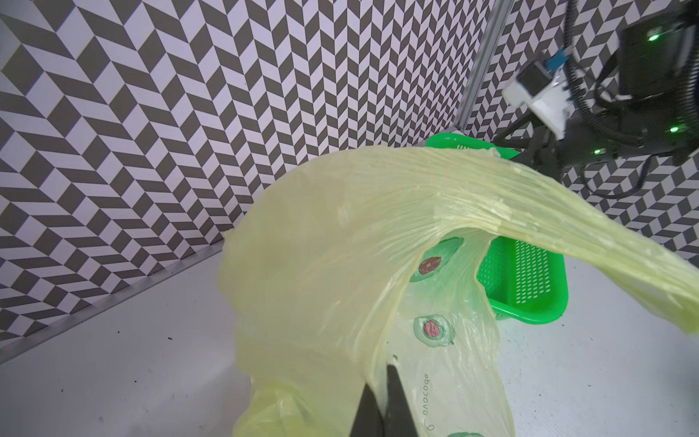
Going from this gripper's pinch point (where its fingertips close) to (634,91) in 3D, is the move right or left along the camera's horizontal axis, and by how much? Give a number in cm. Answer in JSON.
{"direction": "right", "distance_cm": 27.2}

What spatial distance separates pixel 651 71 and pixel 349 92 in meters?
0.38

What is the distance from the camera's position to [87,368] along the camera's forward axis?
0.33 m

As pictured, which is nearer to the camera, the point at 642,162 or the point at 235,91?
the point at 235,91

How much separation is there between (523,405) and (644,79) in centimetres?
39.6

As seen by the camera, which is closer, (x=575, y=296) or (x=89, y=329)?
(x=89, y=329)

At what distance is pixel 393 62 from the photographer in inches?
18.41

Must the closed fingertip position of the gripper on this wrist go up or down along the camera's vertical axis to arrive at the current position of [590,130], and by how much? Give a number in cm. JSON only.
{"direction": "up", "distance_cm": 16.4}

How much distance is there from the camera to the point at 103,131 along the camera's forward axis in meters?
0.28

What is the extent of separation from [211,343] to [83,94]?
0.32m

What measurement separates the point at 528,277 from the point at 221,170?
1.750ft

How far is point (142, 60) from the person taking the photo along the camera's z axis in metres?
0.26

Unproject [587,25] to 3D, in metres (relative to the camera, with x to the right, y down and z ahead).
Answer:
(0.427, -0.387, 0.482)

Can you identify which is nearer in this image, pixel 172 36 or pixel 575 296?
pixel 172 36

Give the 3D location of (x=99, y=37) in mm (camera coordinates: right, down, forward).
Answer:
(-260, -177, 237)

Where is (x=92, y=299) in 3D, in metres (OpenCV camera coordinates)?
(-0.434, 0.095, 0.381)

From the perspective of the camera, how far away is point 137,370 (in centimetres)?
33.7

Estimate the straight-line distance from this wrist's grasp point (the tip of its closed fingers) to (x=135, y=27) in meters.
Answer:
0.37

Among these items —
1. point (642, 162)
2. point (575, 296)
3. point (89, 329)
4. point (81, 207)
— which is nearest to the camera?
point (81, 207)

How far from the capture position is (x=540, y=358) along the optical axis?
391 mm

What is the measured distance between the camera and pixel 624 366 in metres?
0.40

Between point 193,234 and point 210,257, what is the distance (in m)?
0.05

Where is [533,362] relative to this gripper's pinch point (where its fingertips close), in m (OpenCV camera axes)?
(0.258, 0.139, 0.292)

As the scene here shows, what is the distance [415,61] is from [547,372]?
57.5 centimetres

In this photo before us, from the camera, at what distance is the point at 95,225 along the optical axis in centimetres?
33.3

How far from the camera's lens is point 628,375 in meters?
0.39

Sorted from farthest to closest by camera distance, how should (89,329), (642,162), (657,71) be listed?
1. (642,162)
2. (89,329)
3. (657,71)
